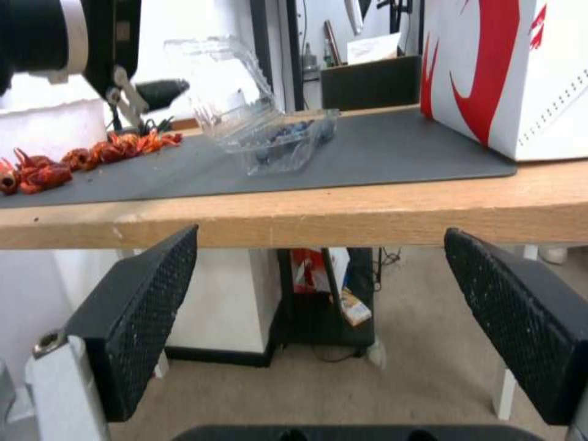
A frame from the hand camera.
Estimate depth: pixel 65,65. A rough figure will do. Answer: 19 cm
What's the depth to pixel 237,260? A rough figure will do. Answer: 110 cm
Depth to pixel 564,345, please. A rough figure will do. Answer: 7 cm
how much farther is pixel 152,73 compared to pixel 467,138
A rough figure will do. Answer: 60 cm
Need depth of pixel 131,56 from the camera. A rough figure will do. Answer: 24 cm
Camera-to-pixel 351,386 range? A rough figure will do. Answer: 106 cm
